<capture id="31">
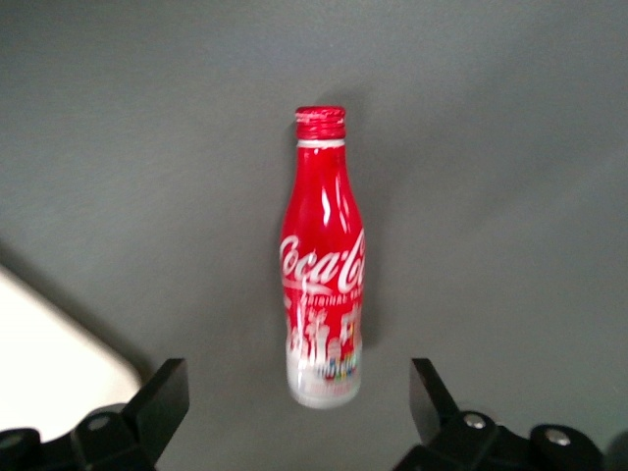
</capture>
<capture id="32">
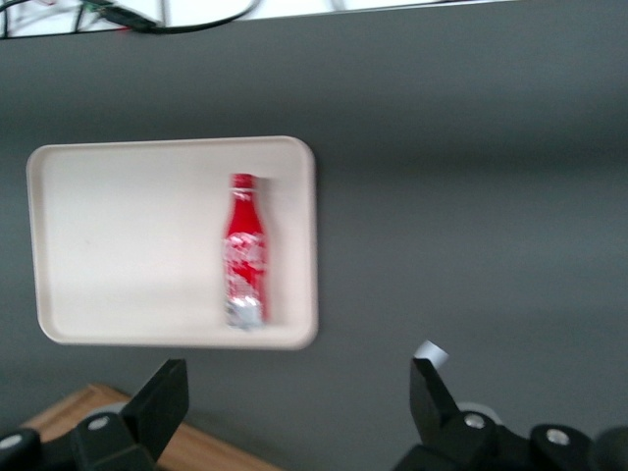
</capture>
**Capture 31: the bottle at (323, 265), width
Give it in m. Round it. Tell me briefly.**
Something like 0.05 meters.

